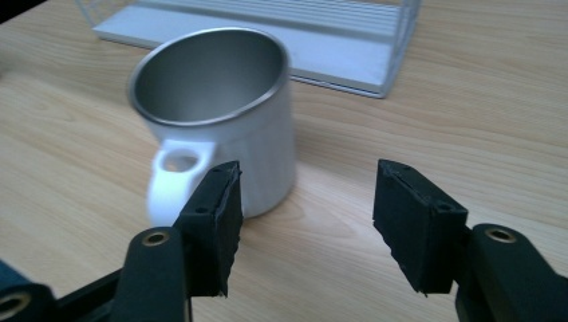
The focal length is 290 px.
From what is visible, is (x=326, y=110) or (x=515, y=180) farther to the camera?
(x=326, y=110)

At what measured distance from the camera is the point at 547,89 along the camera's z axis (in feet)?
0.859

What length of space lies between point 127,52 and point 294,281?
35.2 cm

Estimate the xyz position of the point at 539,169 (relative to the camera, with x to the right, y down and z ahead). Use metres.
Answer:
(0.189, 0.007, 0.213)

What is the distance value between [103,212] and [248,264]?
0.414ft

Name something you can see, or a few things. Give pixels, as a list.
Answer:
- mug [221, 114]

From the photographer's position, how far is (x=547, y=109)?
24.7 cm

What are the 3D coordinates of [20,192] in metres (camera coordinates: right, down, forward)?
(-0.225, 0.027, 0.247)

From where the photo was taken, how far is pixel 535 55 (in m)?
0.293

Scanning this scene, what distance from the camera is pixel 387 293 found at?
6.80 inches

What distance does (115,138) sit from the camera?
27.6 centimetres

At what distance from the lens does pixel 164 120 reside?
136 millimetres

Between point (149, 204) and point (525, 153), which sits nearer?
point (149, 204)

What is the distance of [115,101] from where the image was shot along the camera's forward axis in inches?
12.29

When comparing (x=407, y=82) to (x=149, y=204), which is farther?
(x=407, y=82)

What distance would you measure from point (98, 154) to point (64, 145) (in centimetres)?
4.3

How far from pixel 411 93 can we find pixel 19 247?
0.349 metres

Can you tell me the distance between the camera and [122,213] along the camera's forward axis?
22.5 cm
